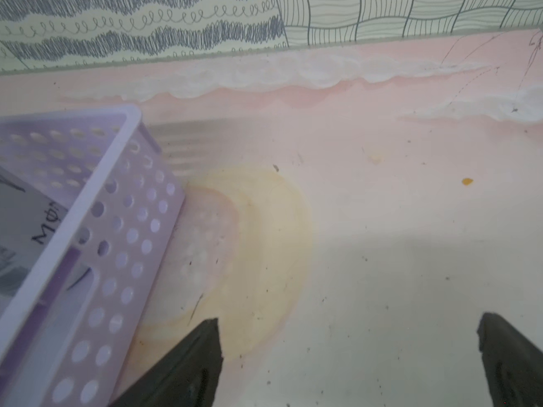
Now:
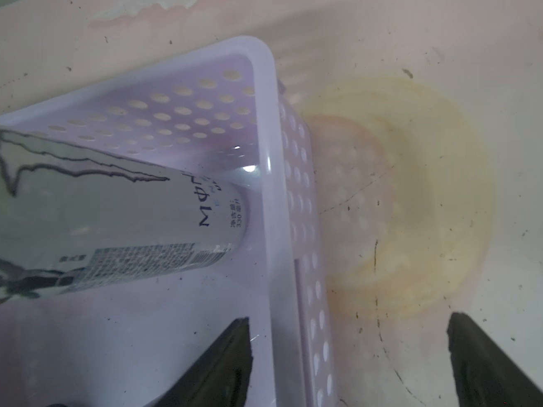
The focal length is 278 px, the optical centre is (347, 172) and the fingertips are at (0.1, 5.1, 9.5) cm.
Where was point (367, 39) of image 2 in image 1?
[257, 142]
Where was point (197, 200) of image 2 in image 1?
[43, 217]
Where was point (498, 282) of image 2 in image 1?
[291, 344]
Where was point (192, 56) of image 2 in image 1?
[90, 110]
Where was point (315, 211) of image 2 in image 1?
[156, 257]
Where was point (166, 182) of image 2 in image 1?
[19, 191]
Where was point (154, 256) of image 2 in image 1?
out of view
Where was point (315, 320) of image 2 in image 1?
[89, 346]
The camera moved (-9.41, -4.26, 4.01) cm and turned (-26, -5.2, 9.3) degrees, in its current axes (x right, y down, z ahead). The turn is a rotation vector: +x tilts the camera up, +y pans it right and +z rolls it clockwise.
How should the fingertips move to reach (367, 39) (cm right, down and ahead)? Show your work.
Match in image 1: (257, 142)
Lens distortion: small
Without the rotation = (257, 142) rotated by (26, 5.2, -9.3) degrees = (257, 17)
Shift in x = 257 - 367 = -110 px
Pixels from centre = 257 - 347 = -90 px
Depth = (focal length * move right - pixels from centre * move ahead) / shift = (278 * (-9.41) - (-90) * 4.01) / (-110) = (-2615.98 - (-360.9)) / (-110) = -2255.08 / (-110) = 20.5 cm
Right of the camera ~ 1.5 cm
Down from the camera ~ -9.1 cm
From the fingertips = (right, down, depth) - fingertips = (1.5, -9.1, 20.5) - (0.1, 5.1, 9.5) = (1.4, -14.2, 11.0) cm
Would closing now pinch that exact spot? no
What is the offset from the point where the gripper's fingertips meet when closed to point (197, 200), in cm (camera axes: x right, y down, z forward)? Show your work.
Match in image 1: (43, 217)
Lens distortion: small
Without the rotation = (43, 217) rotated by (26, 5.2, -9.3) degrees = (95, 134)
Shift in x = 95 - 197 = -102 px
Pixels from centre = 95 - 347 = -252 px
Depth = (focal length * move right - pixels from centre * move ahead) / shift = (278 * (-9.41) - (-252) * 4.01) / (-102) = (-2615.98 - (-1010.52)) / (-102) = -1605.46 / (-102) = 15.7 cm
Right of the camera = (x - centre x) * depth / focal length = (197 - 347) * 15.7 / 278 = -8.5 cm
Down from the camera = (y - centre y) * depth / focal length = (200 - 172) * 15.7 / 278 = 1.6 cm
From the fingertips = (right, down, depth) - fingertips = (-8.5, 1.6, 15.7) - (0.1, 5.1, 9.5) = (-8.6, -3.5, 6.2) cm
Would closing now pinch that exact spot? no
